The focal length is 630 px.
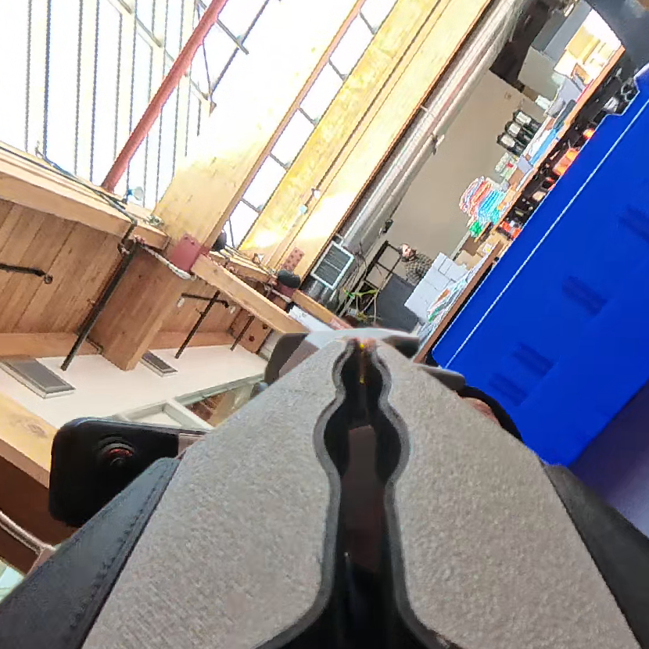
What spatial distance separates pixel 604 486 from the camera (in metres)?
0.322

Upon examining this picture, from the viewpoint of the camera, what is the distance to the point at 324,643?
7.0cm

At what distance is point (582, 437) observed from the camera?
0.374 meters

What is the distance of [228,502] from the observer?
0.086 meters

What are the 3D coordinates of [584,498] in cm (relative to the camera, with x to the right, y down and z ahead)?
(3.7, 2.5, 8.5)

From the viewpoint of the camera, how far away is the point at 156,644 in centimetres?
6.6

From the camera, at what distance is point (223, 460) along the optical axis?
0.095m

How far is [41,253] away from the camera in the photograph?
16.665ft

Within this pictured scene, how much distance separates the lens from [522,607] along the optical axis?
0.068 metres

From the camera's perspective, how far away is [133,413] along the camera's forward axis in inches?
195.17
